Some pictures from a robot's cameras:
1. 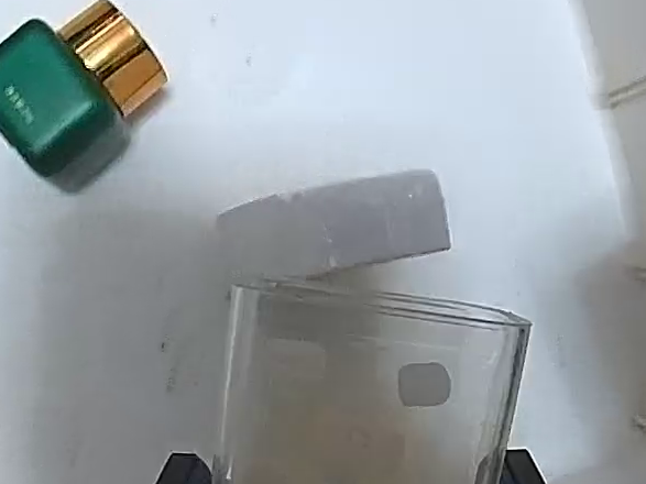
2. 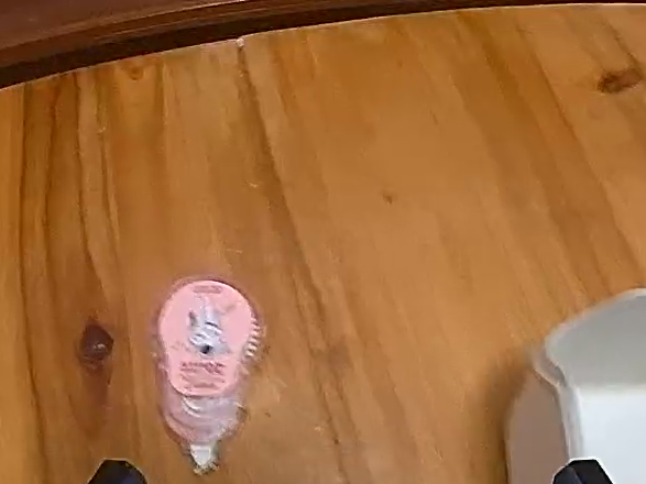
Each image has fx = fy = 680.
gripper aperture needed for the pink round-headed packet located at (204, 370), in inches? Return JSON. {"result_in": 1.5}
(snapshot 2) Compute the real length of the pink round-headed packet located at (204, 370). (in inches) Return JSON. {"result_in": 2.7}
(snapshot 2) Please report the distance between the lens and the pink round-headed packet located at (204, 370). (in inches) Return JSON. {"result_in": 10.3}
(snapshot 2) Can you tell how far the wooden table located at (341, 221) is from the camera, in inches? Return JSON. {"result_in": 12.4}
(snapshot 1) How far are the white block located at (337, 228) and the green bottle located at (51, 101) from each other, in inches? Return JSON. {"result_in": 3.5}
